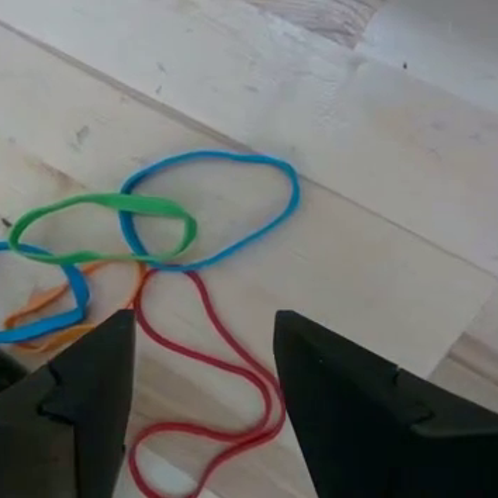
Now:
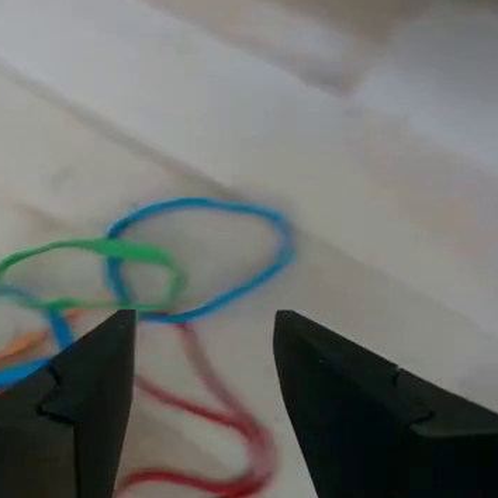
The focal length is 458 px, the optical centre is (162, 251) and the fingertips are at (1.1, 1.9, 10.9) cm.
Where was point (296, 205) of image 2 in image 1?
[304, 153]
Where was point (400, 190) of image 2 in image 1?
[405, 135]
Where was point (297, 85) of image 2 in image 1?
[302, 38]
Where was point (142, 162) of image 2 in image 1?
[154, 117]
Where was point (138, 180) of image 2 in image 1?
[151, 135]
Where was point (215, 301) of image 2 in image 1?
[227, 250]
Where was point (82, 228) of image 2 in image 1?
[97, 184]
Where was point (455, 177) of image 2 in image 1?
[459, 121]
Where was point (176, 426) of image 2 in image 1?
[189, 376]
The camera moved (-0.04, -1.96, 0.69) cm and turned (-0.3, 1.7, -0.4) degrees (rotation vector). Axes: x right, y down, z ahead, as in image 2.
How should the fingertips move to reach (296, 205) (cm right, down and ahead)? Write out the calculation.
Same point in image 1: (304, 153)
Lens distortion: small
Corrected for the turn = (304, 153) rotated by (0.3, -1.7, 0.4) degrees = (290, 152)
Shift in y = 152 - 205 = -53 px
Pixels from centre = 152 - 251 = -99 px
Depth = (focal length * move down - pixels from centre * move ahead) / shift = (458 * (-1.96) - (-99) * 0.69) / (-53) = (-897.68 - (-68.31)) / (-53) = -829.37 / (-53) = 15.6 cm
Right of the camera = (x - centre x) * depth / focal length = (296 - 162) * 15.6 / 458 = 4.6 cm
Down from the camera = (y - centre y) * depth / focal length = (205 - 251) * 15.6 / 458 = -1.6 cm
From the fingertips = (right, down, depth) - fingertips = (4.6, -1.6, 15.6) - (1.1, 1.9, 10.9) = (3.5, -3.5, 4.7) cm
Between the fingers? no
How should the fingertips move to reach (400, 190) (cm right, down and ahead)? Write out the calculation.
Same point in image 1: (405, 135)
Lens distortion: small
Corrected for the turn = (405, 135) rotated by (0.3, -1.7, 0.4) degrees = (389, 136)
Shift in y = 136 - 190 = -54 px
Pixels from centre = 136 - 251 = -115 px
Depth = (focal length * move down - pixels from centre * move ahead) / shift = (458 * (-1.96) - (-115) * 0.69) / (-54) = (-897.68 - (-79.35)) / (-54) = -818.33 / (-54) = 15.2 cm
Right of the camera = (x - centre x) * depth / focal length = (400 - 162) * 15.2 / 458 = 7.9 cm
Down from the camera = (y - centre y) * depth / focal length = (190 - 251) * 15.2 / 458 = -2.0 cm
From the fingertips = (right, down, depth) - fingertips = (7.9, -2.0, 15.2) - (1.1, 1.9, 10.9) = (6.8, -3.9, 4.3) cm
Between the fingers? no
